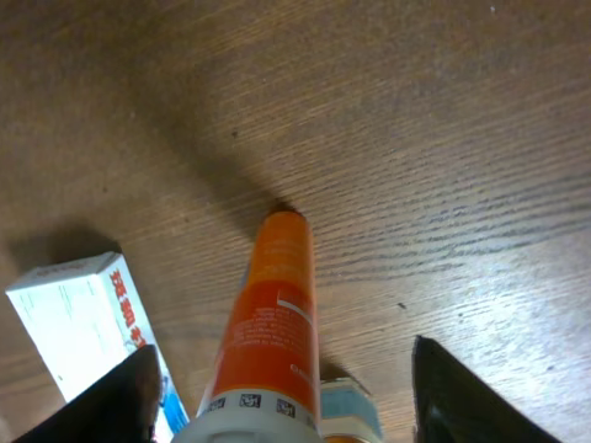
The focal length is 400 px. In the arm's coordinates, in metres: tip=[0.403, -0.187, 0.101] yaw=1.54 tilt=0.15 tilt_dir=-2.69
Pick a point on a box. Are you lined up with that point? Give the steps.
Box: pixel (74, 297)
Spot straight below the gripper: (269, 361)
Error right in the image ≈ -0.100 m
Error up in the image ≈ -0.029 m, after correcting for the viewing angle (in raw pixels, the point is above the landing spot)
Image right, in the arm's axes = (cos(yaw), sin(yaw)) = (cos(1.54), sin(1.54)) = (0.031, 1.000)
Image up, in the arm's axes = (-sin(yaw), cos(yaw)) = (-1.000, 0.031)
Move = error right × image right + error up × image up = -0.100 × (0.031, 1.000) + (-0.029) × (-1.000, 0.031) = (0.026, -0.101) m
Goal = tip + move = (0.403, -0.187) + (0.026, -0.101) = (0.429, -0.288) m
Distance to move = √(0.026² + (-0.101)²) = 0.104 m
Lined up (within 0.02 m)? 0.104 ≥ 0.02, so no
